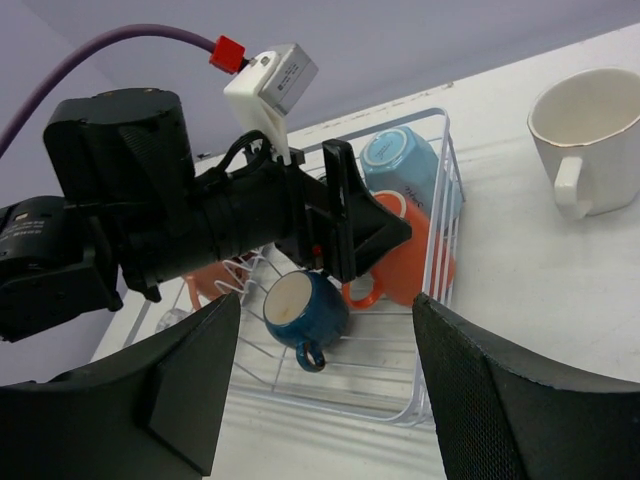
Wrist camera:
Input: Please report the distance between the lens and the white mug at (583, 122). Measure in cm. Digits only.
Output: 33.3
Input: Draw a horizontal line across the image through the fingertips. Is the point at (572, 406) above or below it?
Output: below
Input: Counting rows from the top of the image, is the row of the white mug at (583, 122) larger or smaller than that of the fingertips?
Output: smaller
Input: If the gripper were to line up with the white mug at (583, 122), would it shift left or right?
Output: right
